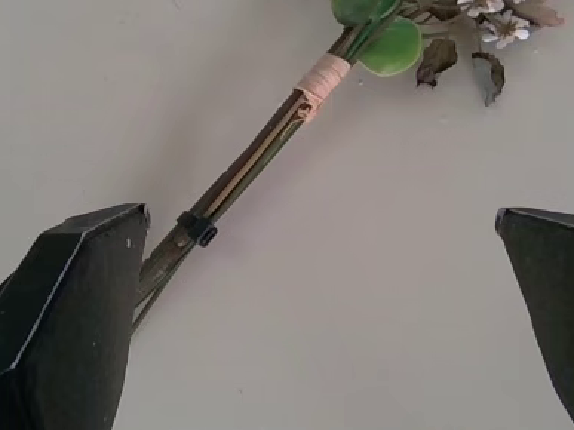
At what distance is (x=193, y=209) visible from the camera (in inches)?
8.60

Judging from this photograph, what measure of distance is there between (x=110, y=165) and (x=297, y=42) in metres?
0.106

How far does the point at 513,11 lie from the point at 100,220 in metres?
0.250

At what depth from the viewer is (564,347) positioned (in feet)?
0.285

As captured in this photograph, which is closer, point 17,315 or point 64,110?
point 17,315

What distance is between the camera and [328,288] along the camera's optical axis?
0.775 ft

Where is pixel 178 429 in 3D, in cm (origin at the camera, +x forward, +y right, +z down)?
(20.7, -3.7, 7.3)

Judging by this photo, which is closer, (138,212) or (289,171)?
(138,212)

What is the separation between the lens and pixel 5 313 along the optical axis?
65 mm

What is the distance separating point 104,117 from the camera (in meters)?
0.241

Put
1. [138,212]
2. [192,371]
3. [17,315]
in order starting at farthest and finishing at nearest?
[192,371] → [138,212] → [17,315]

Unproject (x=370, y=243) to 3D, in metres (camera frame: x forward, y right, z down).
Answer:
(0.247, 0.034, 0.012)

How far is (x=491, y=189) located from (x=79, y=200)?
180 mm

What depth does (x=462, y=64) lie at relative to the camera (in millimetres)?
290

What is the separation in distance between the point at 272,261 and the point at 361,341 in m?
0.046

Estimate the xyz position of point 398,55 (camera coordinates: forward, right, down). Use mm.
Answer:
(242, 47, -67)

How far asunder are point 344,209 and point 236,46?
0.297 feet

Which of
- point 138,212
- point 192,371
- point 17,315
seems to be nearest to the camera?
point 17,315

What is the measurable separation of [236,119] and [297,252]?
64 mm

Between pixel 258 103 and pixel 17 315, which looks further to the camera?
pixel 258 103

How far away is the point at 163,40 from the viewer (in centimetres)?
25.9

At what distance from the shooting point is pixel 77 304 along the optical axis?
72 mm

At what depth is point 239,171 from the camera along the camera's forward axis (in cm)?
22.2
